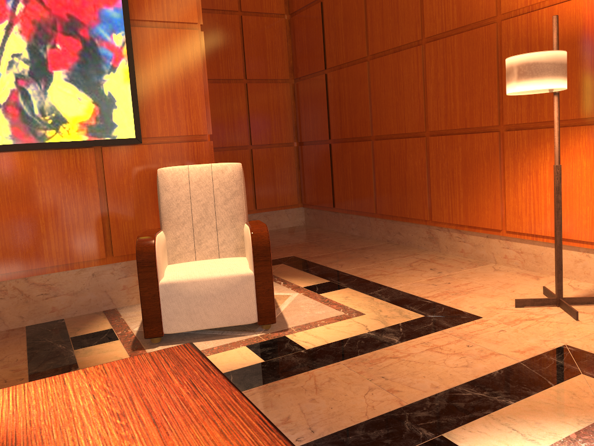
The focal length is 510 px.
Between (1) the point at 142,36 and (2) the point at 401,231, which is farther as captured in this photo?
(2) the point at 401,231

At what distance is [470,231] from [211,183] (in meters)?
2.29

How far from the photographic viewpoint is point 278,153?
6521 mm

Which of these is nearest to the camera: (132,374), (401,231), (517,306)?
(132,374)

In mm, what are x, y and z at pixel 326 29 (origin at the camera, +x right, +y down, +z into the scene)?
(329, -1938, 5780)

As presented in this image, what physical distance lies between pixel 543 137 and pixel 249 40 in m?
3.83

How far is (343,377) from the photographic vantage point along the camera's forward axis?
2296 millimetres

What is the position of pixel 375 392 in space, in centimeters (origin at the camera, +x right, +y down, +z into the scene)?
(33, 79, 214)

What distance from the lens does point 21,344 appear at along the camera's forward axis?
301 centimetres

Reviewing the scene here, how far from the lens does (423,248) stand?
15.9 ft

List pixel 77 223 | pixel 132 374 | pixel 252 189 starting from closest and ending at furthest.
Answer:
pixel 132 374 → pixel 77 223 → pixel 252 189

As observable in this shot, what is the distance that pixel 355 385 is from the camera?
2.21m

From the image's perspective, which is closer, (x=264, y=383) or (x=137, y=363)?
(x=137, y=363)

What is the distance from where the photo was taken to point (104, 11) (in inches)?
132

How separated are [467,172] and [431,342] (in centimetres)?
197

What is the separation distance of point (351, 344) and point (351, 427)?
80 cm

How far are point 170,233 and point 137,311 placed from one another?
2.23ft

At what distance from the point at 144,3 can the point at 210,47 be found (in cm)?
252

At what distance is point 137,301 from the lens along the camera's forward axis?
3670 millimetres

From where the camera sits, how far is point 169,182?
3224 millimetres

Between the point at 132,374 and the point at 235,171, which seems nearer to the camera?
the point at 132,374

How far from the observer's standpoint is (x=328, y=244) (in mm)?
5394

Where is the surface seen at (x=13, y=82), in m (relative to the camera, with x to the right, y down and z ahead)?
(-1.73, -0.73, 3.13)
